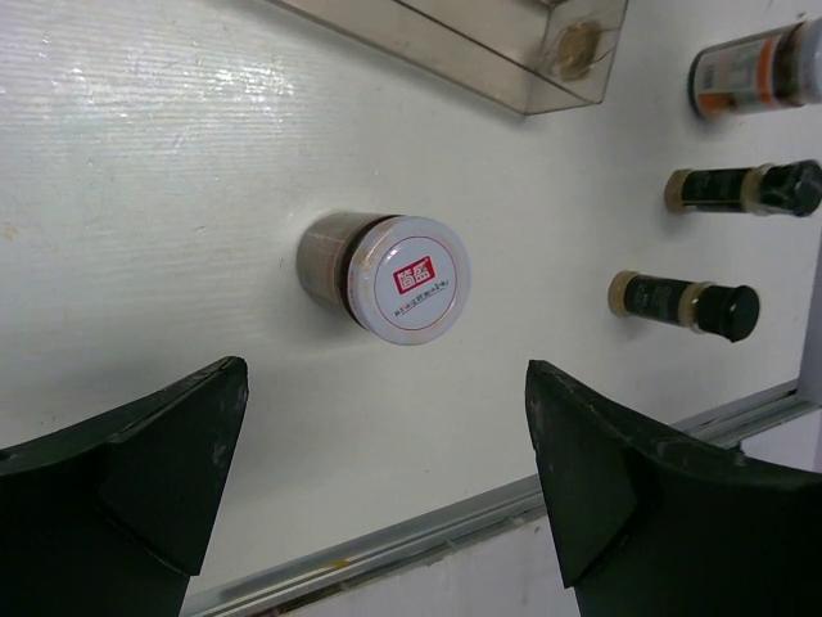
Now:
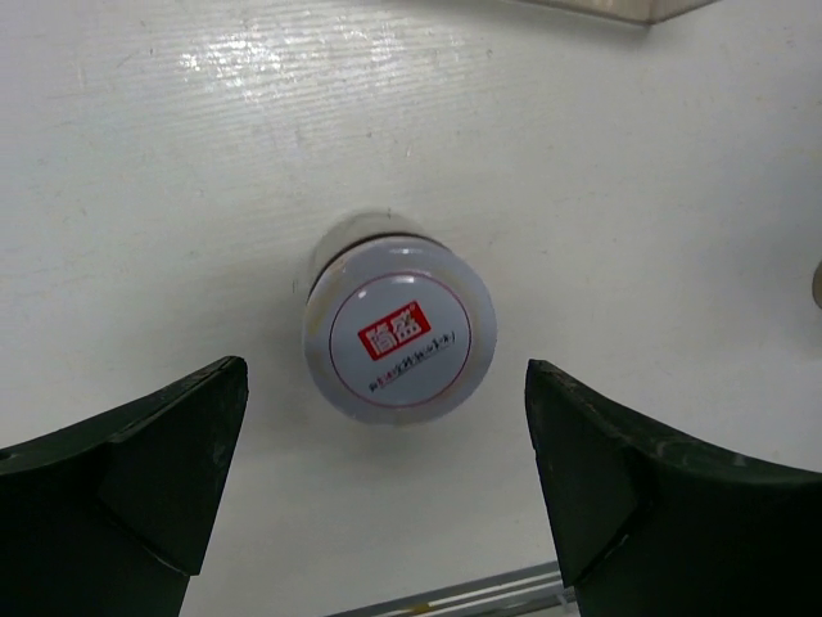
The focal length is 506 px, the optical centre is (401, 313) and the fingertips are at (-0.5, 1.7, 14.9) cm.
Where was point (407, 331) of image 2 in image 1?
[422, 276]
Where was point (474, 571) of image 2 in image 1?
[385, 520]
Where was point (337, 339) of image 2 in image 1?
[379, 277]
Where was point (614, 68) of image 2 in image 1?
[505, 138]
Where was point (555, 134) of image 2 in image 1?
[469, 175]
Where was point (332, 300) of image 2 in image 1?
[381, 249]
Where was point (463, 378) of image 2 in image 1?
[449, 313]
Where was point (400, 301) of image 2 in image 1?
[419, 255]
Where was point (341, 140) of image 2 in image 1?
[330, 155]
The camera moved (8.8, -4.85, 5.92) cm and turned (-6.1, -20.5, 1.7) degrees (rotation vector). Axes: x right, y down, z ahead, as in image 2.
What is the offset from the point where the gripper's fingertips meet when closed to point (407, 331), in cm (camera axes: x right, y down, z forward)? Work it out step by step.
In image 1: (422, 276)
Lens distortion: small
Without the rotation = (422, 276) rotated by (6.1, 20.5, -1.7) degrees = (614, 212)
Disparity in x = 614 - 407 = 207 px
Pixels from centre = 614 - 401 = 213 px
Depth = (focal length · move right - pixels from centre · move ahead) / disparity = (506 · 8.8 - 213 · 5.92) / 207 = (4452.8 - 1260.96) / 207 = 3191.84 / 207 = 15.4 cm
Right of the camera = (x - centre x) · depth / focal length = (407 - 401) · 15.4 / 506 = 0.2 cm
Down from the camera = (y - centre y) · depth / focal length = (331 - 313) · 15.4 / 506 = 0.5 cm
From the fingertips = (right, down, depth) - fingertips = (0.2, 0.5, 15.4) - (-0.5, 1.7, 14.9) = (0.7, -1.2, 0.5) cm
Is that point where the fingertips would close? maybe
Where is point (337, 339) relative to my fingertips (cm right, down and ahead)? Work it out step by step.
In image 1: (379, 277)
Lens distortion: small
Without the rotation = (379, 277) rotated by (6.1, 20.5, -1.7) degrees = (565, 216)
Disparity in x = 565 - 337 = 228 px
Pixels from centre = 565 - 401 = 164 px
Depth = (focal length · move right - pixels from centre · move ahead) / disparity = (506 · 8.8 - 164 · 5.92) / 228 = (4452.8 - 970.88) / 228 = 3481.92 / 228 = 15.3 cm
Right of the camera = (x - centre x) · depth / focal length = (337 - 401) · 15.3 / 506 = -1.9 cm
Down from the camera = (y - centre y) · depth / focal length = (339 - 313) · 15.3 / 506 = 0.8 cm
From the fingertips = (right, down, depth) - fingertips = (-1.9, 0.8, 15.3) - (-0.5, 1.7, 14.9) = (-1.4, -0.9, 0.4) cm
Is that point where the fingertips would close? maybe
